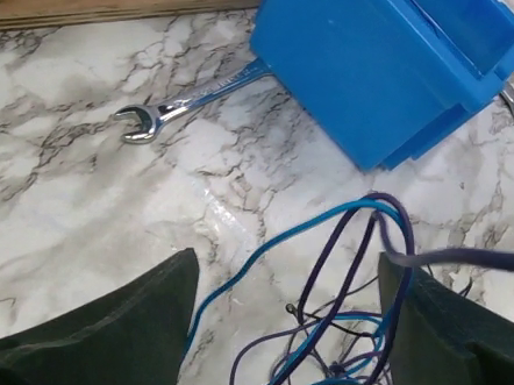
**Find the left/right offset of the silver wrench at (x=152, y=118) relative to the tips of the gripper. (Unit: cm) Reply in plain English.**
Seen from the wrist camera, the silver wrench at (x=152, y=118) is offset from the fingertips by 8.9 centimeters to the left.

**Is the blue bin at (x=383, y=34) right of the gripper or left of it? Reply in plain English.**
In this image, the blue bin at (x=383, y=34) sits on the gripper's right.

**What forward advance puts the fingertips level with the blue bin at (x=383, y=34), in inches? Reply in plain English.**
Moving straight along its axis, the tool tip reaches the level of the blue bin at (x=383, y=34) after 6.0 inches.

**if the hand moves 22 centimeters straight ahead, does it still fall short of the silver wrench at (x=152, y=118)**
No

